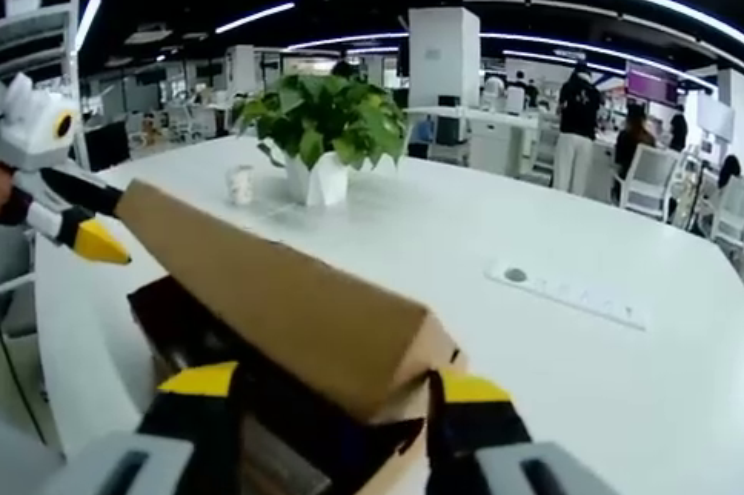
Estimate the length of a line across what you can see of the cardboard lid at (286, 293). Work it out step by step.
Real size: about 4.1 cm
Edges: (261, 351), (305, 252)
Size in the image = sqrt((305 - 261)^2 + (351 - 252)^2) = 108 px
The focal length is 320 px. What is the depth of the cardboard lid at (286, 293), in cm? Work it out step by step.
Depth = focal length * real size / size in the image = 320 * 4.1 / 108 = 12.1 cm
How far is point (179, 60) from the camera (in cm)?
553.6
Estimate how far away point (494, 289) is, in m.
0.423
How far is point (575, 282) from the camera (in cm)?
41.4
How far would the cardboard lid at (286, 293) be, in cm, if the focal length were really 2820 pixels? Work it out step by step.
Depth = focal length * real size / size in the image = 2820 * 4.1 / 108 = 107.1 cm
